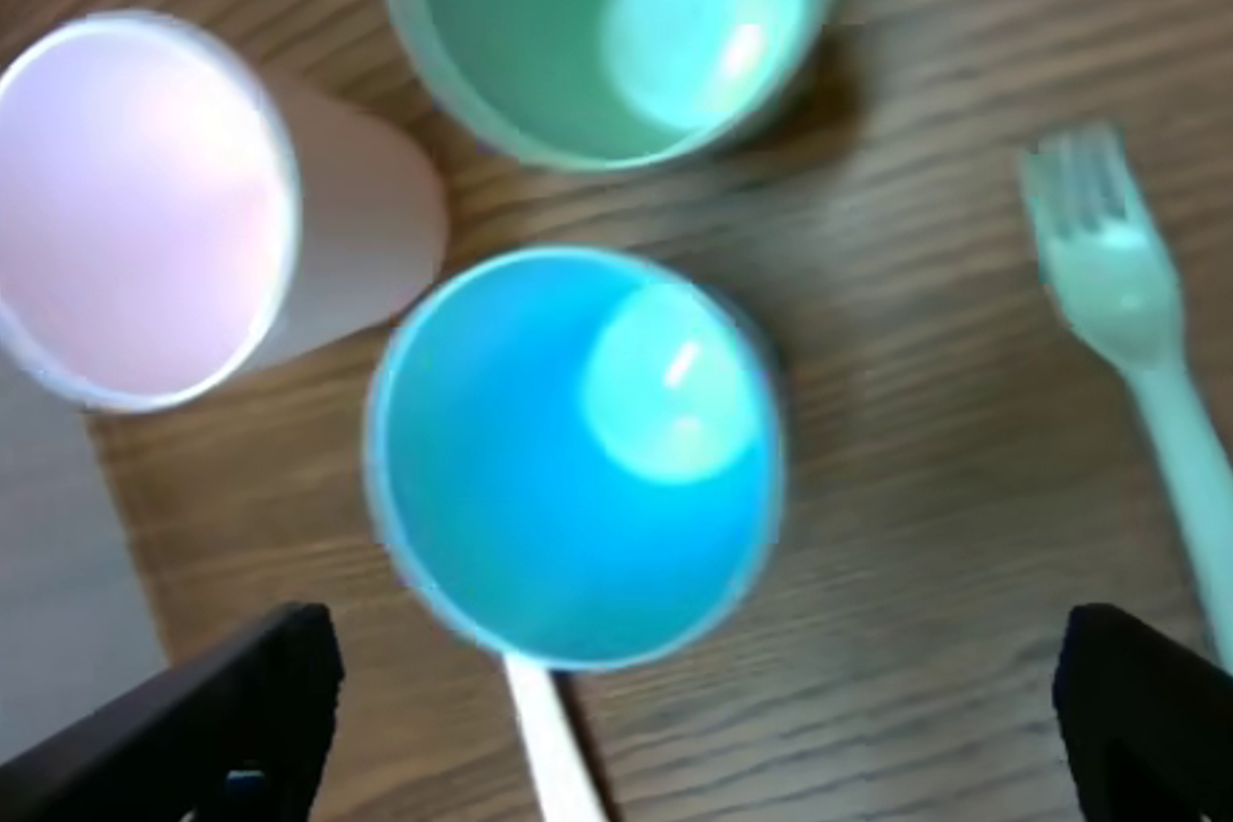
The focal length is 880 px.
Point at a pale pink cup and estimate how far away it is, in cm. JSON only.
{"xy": [201, 214], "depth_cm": 19.4}
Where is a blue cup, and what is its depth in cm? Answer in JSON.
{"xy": [574, 458], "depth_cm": 22.7}
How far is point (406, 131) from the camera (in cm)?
24.3
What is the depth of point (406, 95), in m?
0.24
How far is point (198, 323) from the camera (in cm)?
18.8
